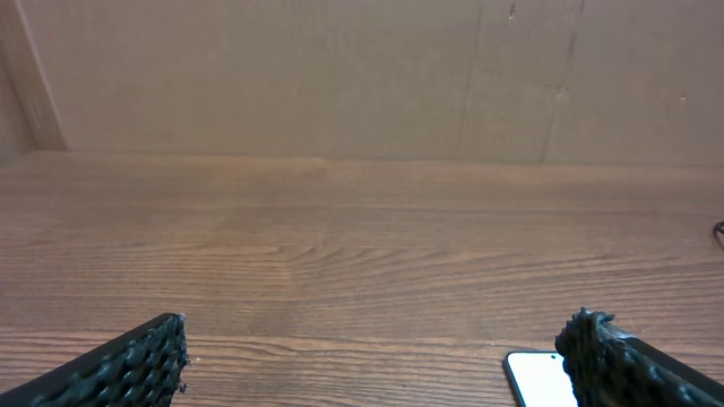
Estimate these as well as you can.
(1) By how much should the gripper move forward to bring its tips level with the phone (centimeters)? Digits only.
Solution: 10.4
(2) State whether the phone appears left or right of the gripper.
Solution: right
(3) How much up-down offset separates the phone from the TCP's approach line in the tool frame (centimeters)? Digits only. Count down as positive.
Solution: 15.6
